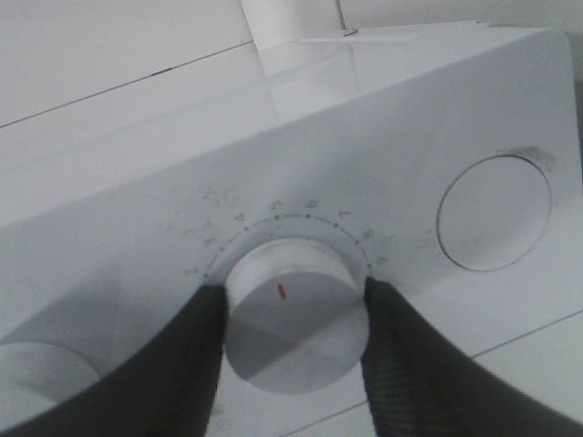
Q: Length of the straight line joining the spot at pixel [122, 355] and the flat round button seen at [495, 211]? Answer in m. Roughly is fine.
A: Straight line: 0.11 m.
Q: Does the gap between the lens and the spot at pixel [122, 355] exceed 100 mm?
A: yes
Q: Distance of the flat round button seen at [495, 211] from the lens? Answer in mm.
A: Somewhere near 134 mm.
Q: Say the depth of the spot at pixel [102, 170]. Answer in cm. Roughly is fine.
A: Depth: 13 cm.
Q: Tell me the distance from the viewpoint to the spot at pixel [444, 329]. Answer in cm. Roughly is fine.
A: 14 cm or so.
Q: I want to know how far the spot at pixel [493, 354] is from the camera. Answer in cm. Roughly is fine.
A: Its depth is about 15 cm.
